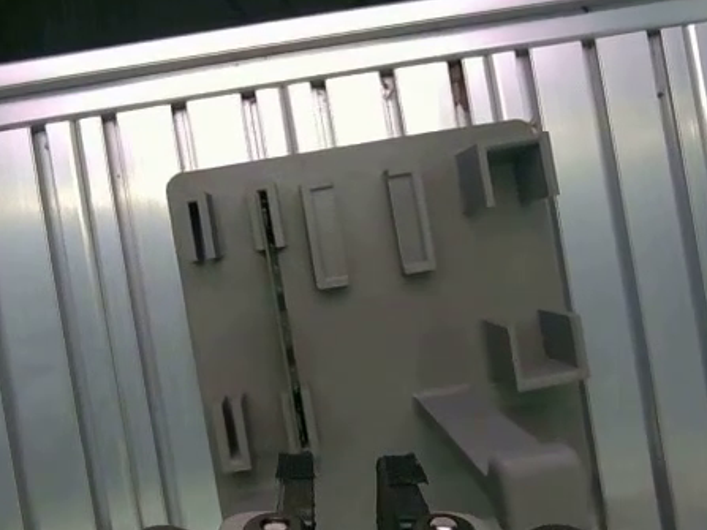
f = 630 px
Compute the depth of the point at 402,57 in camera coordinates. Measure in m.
roughly 0.354 m
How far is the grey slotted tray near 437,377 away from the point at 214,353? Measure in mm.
roughly 124 mm
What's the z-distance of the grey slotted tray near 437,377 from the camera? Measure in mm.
roughly 353 mm
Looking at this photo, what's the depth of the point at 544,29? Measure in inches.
roughly 14.2 in
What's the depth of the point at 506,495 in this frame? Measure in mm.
roughly 217 mm
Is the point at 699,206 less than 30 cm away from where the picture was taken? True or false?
false
